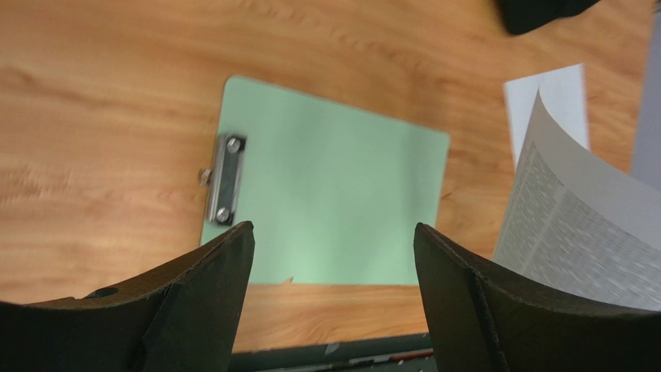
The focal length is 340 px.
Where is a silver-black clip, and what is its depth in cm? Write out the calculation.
Position in the image: (221, 177)
Endpoints: (213, 224), (227, 133)
Size in pixels = √((227 − 213)² + (224 − 133)²) = 92 px
Real size ≈ 9.8 cm
Depth = focal length × real size / size in pixels = 340 × 9.8 / 92 = 36.2 cm
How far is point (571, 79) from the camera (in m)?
0.633
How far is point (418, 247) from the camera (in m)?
0.141
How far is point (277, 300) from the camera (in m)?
0.397
